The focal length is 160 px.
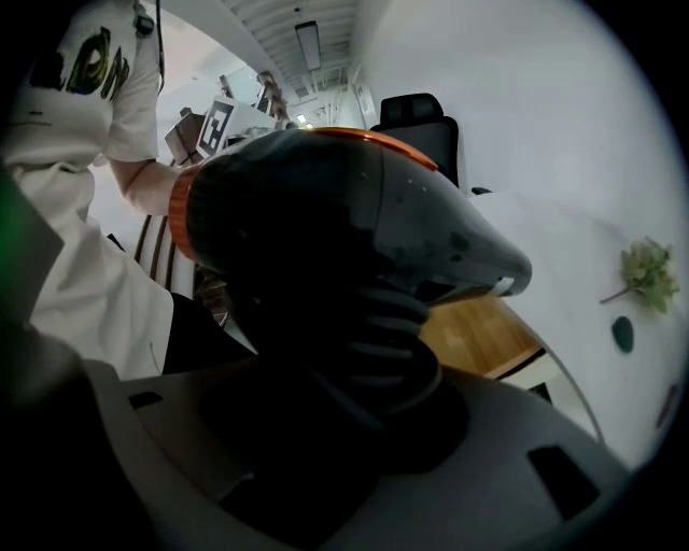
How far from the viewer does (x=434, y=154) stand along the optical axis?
73.2 centimetres
